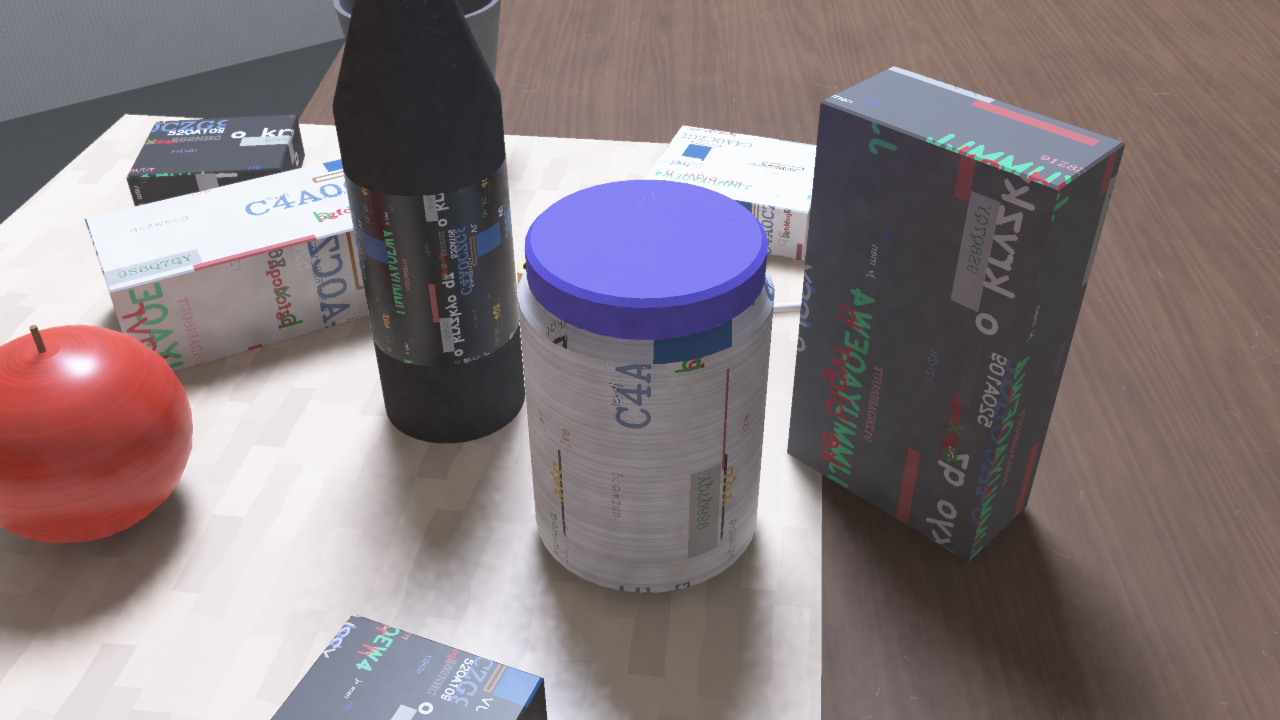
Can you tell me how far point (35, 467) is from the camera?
384 millimetres

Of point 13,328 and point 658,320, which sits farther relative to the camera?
point 13,328

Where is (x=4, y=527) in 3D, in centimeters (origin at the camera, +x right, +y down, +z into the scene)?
(-22.2, 5.9, 40.3)

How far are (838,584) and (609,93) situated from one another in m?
0.43

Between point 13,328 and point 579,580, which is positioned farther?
point 13,328

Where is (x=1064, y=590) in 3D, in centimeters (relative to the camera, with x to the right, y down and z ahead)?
(15.1, 8.2, 40.9)

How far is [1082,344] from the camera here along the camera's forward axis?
52.8cm

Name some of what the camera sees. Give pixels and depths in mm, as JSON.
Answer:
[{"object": "jar", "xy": [646, 380], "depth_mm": 345}]

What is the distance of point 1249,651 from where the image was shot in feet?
1.27

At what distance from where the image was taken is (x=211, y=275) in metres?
0.50

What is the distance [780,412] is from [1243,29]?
0.58 metres

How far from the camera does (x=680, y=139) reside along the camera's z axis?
24.92 inches

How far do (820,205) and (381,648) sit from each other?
204 mm

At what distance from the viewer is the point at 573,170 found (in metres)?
0.67

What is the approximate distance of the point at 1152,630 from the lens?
39.5cm

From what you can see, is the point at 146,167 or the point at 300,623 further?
the point at 146,167

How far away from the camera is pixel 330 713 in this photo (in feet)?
1.09

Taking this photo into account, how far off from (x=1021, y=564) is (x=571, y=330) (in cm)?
19.4
